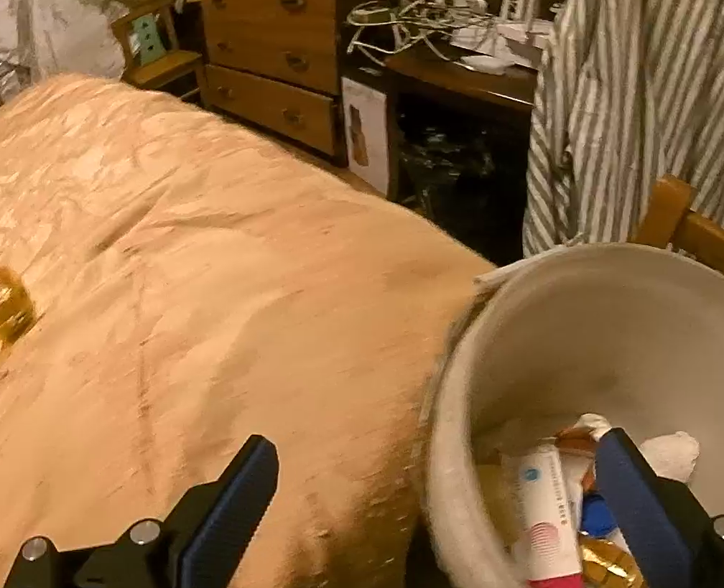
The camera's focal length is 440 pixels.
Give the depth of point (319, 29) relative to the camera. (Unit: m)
1.046
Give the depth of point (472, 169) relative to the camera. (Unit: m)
0.796
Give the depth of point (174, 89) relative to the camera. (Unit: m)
1.644
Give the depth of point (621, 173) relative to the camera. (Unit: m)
0.568
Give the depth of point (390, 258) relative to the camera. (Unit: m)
0.284
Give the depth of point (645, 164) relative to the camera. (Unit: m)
0.536
